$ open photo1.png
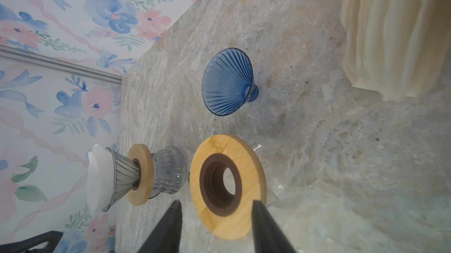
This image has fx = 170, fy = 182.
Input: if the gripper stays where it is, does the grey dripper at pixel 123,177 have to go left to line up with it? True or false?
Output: False
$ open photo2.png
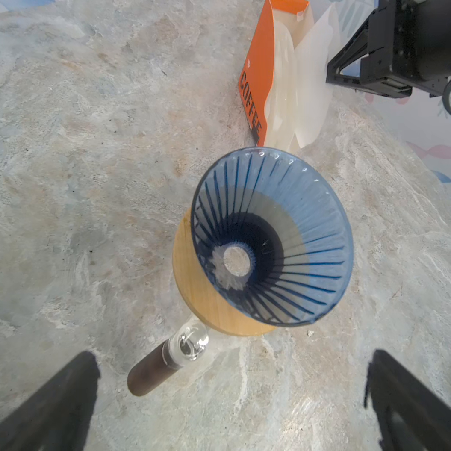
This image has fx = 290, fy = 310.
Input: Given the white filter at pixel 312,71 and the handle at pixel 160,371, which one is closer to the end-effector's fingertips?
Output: The handle
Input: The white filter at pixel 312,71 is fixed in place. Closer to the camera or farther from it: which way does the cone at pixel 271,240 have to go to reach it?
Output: Farther
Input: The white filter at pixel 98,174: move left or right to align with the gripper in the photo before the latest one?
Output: Right
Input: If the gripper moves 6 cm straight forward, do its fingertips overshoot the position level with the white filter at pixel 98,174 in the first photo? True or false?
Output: False
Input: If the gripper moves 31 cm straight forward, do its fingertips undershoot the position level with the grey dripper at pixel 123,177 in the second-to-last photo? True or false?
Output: False
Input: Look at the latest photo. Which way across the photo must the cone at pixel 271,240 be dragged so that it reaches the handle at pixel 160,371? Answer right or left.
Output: Left
